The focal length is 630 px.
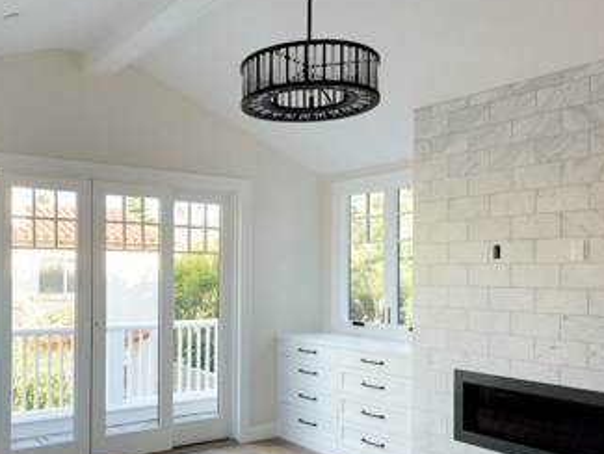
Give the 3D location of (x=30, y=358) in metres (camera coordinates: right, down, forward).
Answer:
(-1.98, 0.95, 4.30)

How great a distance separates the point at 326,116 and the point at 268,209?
3079 millimetres

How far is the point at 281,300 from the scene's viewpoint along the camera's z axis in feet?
18.7

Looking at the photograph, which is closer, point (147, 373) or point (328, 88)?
point (328, 88)

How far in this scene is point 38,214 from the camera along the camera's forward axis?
4367 mm

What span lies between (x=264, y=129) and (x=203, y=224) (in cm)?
97

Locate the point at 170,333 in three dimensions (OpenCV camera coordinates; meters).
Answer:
(-1.08, 0.87, 4.98)

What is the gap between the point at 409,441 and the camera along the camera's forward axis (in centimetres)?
449

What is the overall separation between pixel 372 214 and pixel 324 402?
1.66 metres

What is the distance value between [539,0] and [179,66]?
2604mm

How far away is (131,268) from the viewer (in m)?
4.83

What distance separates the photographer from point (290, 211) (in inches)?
229

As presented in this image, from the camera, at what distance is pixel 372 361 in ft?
15.7

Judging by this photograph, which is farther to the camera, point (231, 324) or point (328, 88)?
point (231, 324)

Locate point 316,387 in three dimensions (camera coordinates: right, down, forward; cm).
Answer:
(12, 135, 524)

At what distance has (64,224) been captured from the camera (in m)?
4.49

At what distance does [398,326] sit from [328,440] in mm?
1098

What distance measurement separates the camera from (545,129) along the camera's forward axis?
3.83 metres

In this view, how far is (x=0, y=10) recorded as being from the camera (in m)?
3.29

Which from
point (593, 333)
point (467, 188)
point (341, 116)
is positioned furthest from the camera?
point (467, 188)

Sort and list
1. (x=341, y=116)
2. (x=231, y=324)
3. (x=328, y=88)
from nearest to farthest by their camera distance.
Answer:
(x=328, y=88), (x=341, y=116), (x=231, y=324)

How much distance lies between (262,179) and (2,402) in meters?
2.87

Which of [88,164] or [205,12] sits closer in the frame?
[205,12]
